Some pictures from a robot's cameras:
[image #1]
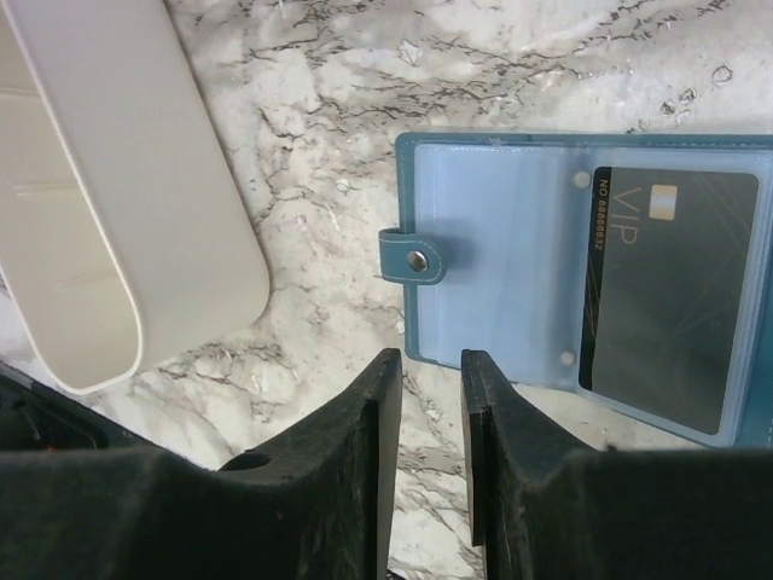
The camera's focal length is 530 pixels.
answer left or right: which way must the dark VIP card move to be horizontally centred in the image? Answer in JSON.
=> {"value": "left"}
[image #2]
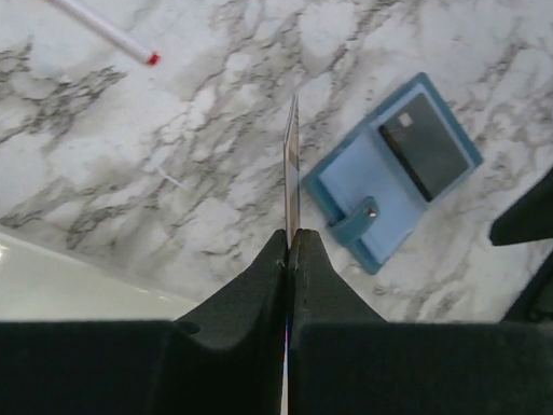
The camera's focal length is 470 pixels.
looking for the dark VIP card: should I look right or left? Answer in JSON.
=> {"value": "right"}
